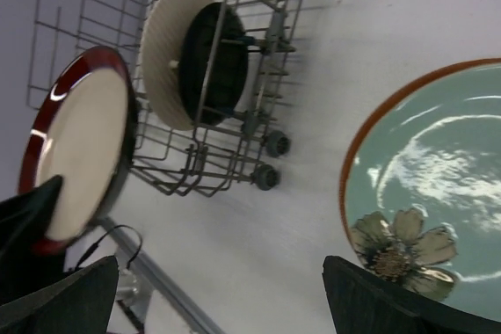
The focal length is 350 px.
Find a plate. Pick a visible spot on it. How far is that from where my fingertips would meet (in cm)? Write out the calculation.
Where the fingertips would meet: at (219, 264), depth ≈ 14.9 cm
Plate: at (82, 141), depth ≈ 33.9 cm
Forward = object depth − fingertip depth = 33.9 − 14.9 = 19.0 cm
Right of the fingertips ≈ -13.8 cm
Down from the fingertips ≈ -9.1 cm
Straight-line distance = √(forward² + right² + down²) = √(19.0² + (-13.8)² + (-9.1)²) = 25.2 cm
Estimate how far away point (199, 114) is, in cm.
36.8
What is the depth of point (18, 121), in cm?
79.0
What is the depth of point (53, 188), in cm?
33.5
